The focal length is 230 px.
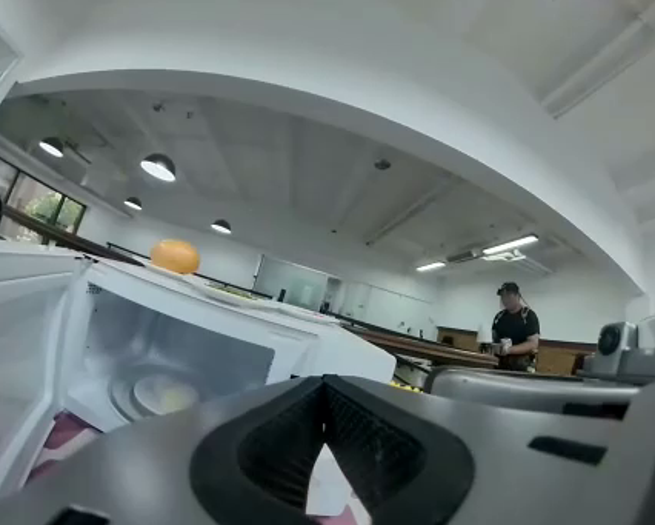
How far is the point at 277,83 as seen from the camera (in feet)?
3.690

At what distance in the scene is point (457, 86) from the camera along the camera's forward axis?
1.338m

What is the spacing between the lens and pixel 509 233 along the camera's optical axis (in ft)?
12.153

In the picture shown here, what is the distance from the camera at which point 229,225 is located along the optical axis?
4.944 metres

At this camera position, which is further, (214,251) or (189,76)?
(214,251)

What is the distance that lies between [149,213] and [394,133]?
571.8 centimetres

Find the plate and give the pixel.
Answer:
(163,393)

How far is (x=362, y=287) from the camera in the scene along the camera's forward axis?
528.7 centimetres

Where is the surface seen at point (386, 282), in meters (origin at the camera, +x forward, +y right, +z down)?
(5.362, 1.391, 0.472)

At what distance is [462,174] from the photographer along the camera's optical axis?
142.8 centimetres

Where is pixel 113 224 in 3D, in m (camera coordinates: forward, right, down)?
(4.278, -5.144, -0.910)

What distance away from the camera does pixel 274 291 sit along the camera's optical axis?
17.412 feet

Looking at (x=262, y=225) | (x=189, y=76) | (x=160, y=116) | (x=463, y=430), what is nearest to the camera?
(x=463, y=430)

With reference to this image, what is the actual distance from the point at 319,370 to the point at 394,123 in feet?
4.609

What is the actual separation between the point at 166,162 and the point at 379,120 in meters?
2.713

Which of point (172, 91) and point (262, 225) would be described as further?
point (262, 225)

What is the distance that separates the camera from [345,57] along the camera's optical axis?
122.3 cm

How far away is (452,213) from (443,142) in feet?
9.398
